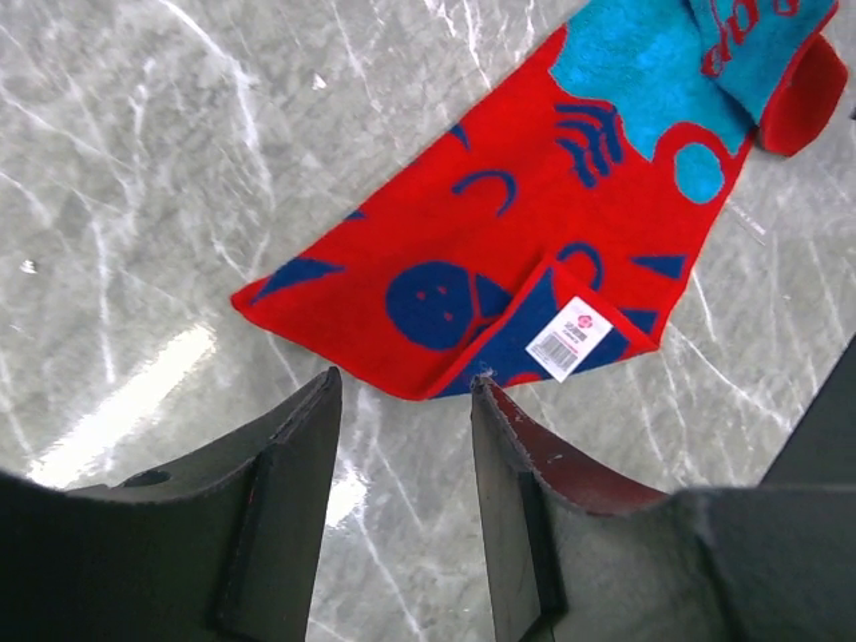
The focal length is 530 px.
The direct distance between the towel at (571, 197) and the white label at (578, 328) works out to eighty-eight millimetres.
To grasp the white label at (578, 328), the gripper must open about thirty millimetres.
The true length of the white label at (578, 328), not its pixel size, is forty-nine millimetres.
